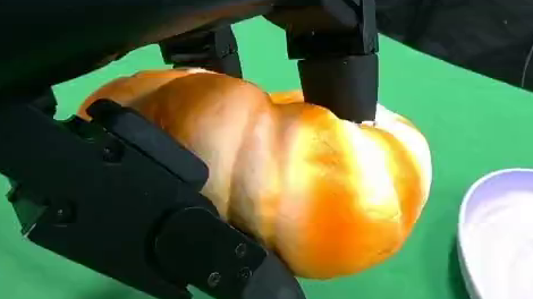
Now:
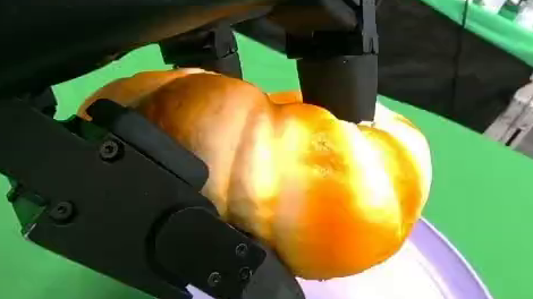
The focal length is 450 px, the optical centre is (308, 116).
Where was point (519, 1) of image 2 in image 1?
out of view
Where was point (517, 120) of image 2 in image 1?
out of view
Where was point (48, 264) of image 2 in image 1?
hidden
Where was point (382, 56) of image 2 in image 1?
out of view
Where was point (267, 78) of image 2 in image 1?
[472, 95]
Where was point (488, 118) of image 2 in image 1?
out of view
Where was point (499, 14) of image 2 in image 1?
out of view
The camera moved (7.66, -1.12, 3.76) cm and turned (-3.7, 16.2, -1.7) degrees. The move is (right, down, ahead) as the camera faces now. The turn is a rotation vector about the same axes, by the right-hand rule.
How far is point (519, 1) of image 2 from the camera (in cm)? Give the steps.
Match in image 1: out of view, so can't triangulate
Depth ≈ 97.9 cm
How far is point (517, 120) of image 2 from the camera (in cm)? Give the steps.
Match in image 1: out of view, so can't triangulate
Depth ≈ 100.1 cm
